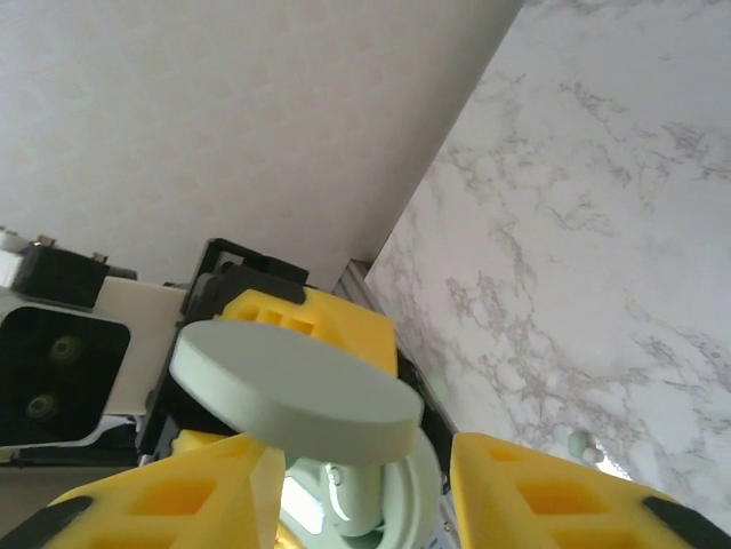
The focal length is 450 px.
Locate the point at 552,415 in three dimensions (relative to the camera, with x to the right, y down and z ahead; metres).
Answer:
(0.178, 0.131, 0.428)

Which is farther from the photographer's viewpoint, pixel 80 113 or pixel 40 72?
pixel 80 113

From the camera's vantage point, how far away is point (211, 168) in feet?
2.00

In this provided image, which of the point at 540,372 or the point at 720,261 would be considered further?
the point at 540,372

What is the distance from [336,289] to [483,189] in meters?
0.35

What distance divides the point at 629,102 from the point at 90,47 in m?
0.56

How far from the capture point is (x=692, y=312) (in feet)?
1.15

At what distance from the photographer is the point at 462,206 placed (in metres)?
0.60

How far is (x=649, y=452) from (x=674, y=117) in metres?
0.29

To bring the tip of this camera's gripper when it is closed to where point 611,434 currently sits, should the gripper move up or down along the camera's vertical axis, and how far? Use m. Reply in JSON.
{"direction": "down", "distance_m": 0.097}

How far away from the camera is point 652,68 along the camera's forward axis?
421 mm

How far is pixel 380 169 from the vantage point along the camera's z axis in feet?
2.35

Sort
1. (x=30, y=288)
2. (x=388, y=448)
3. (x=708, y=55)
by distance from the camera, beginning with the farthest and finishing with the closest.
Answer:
1. (x=708, y=55)
2. (x=30, y=288)
3. (x=388, y=448)

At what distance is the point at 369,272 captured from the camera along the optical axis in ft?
2.44

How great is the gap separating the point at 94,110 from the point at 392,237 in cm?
42.6

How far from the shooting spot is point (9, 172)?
52.2 centimetres

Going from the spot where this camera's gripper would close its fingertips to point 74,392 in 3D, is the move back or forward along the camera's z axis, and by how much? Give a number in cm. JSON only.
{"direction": "forward", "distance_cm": 4.7}

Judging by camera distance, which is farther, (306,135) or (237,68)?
(306,135)

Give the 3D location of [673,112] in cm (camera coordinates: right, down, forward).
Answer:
(27.4, -14.7, 39.7)

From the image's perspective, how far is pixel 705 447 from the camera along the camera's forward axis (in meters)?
0.33

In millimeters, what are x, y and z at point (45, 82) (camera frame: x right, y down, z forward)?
(-350, -213, 488)

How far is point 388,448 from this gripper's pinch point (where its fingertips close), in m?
0.02

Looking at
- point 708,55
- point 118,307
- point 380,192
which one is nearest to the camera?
point 118,307

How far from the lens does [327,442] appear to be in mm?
72

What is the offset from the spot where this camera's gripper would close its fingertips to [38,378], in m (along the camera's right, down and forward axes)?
(-0.096, -0.006, 0.037)

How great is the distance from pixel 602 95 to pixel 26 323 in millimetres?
516

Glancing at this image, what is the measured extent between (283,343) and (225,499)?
1.64 inches
